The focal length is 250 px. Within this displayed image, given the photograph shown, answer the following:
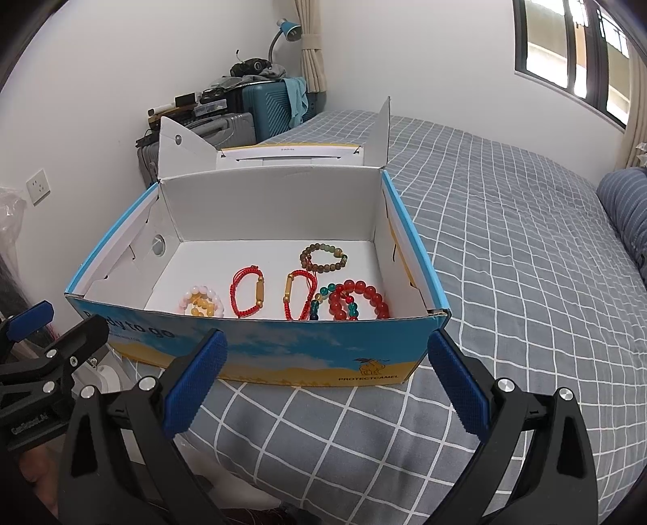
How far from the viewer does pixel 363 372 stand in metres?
0.187

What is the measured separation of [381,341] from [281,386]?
0.117m

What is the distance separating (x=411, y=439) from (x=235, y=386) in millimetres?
169

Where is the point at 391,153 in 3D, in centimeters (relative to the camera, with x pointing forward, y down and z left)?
(76.7, -36.9, -20.8)

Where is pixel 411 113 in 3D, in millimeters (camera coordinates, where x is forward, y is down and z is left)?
(1022, -735, -403)

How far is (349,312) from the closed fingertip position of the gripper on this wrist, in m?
0.145

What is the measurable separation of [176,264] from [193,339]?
231 mm

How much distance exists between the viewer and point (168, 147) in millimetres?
314

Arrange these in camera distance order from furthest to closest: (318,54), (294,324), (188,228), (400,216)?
1. (318,54)
2. (188,228)
3. (400,216)
4. (294,324)

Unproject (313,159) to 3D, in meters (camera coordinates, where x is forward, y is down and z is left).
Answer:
(0.518, -0.228, 0.035)

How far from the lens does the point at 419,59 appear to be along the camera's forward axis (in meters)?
0.822

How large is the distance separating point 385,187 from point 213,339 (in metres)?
0.260

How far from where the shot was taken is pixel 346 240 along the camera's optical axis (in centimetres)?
37.6

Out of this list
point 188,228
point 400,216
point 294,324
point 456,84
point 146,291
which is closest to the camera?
point 294,324

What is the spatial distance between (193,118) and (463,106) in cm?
116.8

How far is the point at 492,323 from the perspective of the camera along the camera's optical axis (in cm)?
25.2

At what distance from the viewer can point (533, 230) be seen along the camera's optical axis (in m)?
0.432

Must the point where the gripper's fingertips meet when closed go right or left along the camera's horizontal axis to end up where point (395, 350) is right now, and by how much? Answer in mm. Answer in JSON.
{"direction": "right", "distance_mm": 45}

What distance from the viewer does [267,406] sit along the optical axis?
0.637ft

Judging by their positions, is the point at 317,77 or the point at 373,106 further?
the point at 373,106

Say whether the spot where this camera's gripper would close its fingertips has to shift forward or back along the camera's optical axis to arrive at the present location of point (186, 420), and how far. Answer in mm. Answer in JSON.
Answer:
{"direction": "back", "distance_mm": 68}

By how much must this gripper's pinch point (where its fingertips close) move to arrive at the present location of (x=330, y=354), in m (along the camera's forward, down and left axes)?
(0.034, 0.027, 0.000)

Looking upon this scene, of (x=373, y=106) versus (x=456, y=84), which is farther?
(x=373, y=106)

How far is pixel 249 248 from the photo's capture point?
0.360 m

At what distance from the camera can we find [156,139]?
0.616 m

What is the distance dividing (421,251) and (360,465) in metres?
0.183
